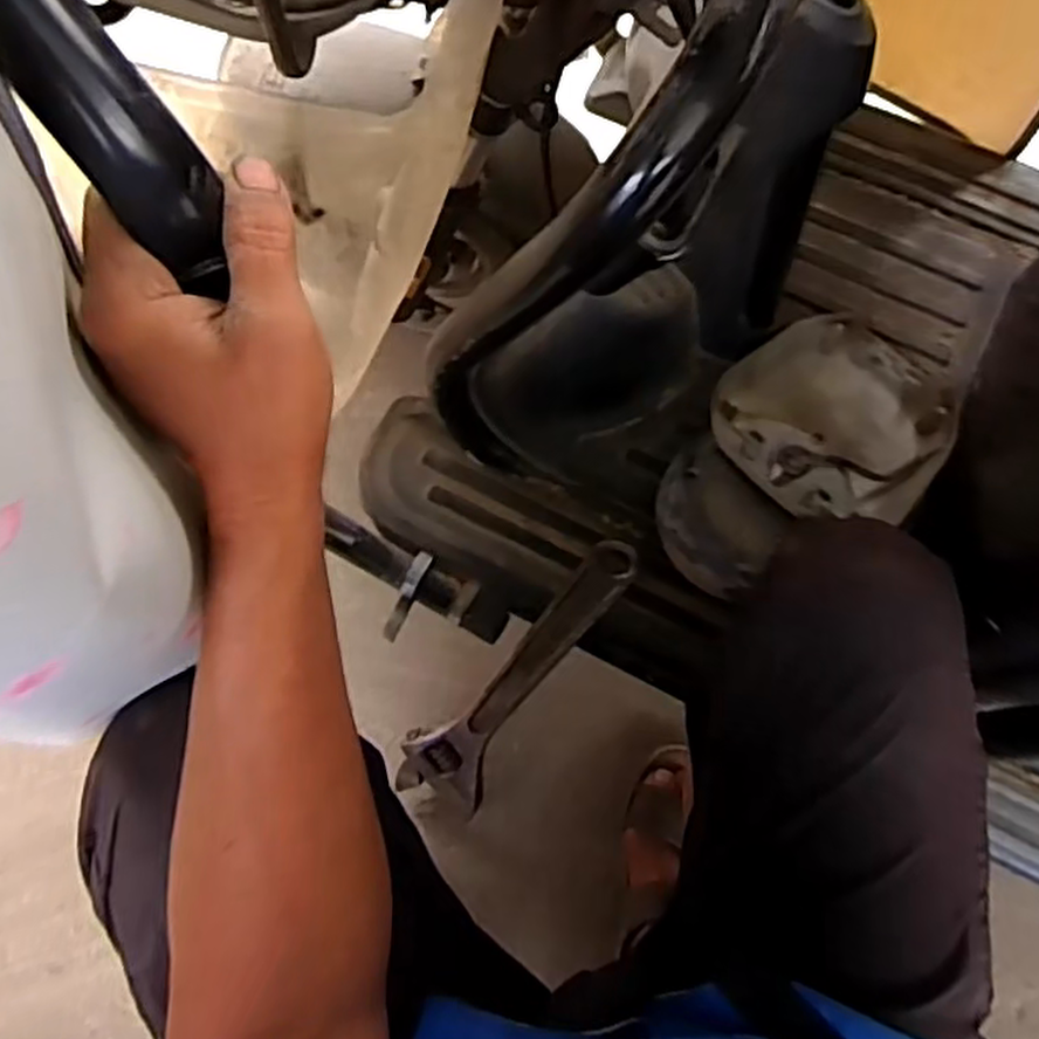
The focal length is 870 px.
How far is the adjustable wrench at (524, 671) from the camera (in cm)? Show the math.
Opposite edges: (608, 540), (436, 792)
Actual span across the line of sight ≈ 24.5 cm
Span in the image = √((608 − 436)² + (792 − 540)²) = 305 px
Depth = focal length × actual span / span in the image = 870 × 24.5 / 305 = 69.9 cm
